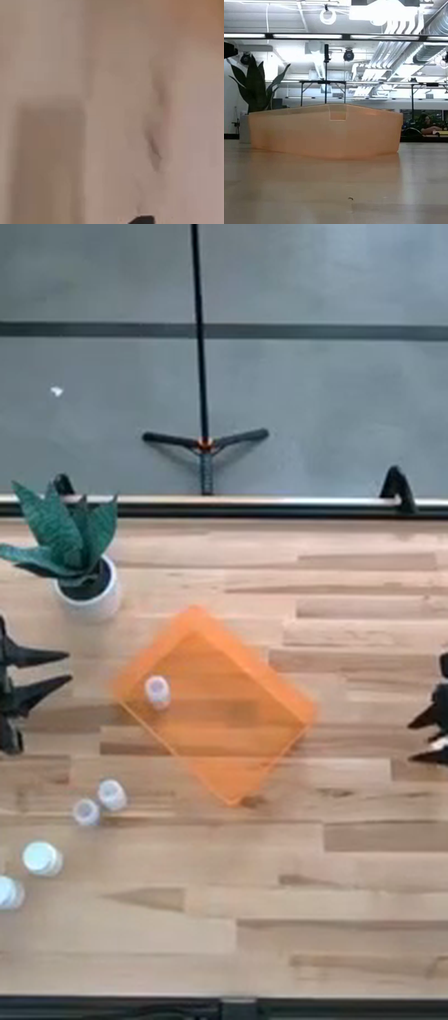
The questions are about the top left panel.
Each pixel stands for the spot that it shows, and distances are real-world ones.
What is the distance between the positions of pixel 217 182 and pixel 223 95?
0.149 ft

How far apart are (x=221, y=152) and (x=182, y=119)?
0.087ft

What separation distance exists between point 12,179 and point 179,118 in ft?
0.289

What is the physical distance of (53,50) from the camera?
26.8 cm

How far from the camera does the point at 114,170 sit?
224 millimetres

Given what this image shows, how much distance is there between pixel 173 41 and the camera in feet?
0.813

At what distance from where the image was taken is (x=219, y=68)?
232mm

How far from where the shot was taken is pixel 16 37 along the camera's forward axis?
28.0 centimetres

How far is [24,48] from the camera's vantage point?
27.4 cm

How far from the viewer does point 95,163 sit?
22.9cm

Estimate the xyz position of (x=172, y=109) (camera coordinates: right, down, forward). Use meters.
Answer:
(0.031, -0.001, 0.229)

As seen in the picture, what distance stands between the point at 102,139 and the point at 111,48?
0.053m

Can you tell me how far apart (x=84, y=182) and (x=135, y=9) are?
0.336ft

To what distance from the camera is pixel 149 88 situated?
0.784ft

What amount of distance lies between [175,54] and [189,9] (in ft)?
0.097

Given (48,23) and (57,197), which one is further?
(48,23)

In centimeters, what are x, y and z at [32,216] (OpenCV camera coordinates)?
(-3.7, 5.0, 22.7)

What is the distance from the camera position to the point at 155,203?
0.690 ft

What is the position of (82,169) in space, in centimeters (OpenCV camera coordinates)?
(-1.3, 2.8, 23.0)
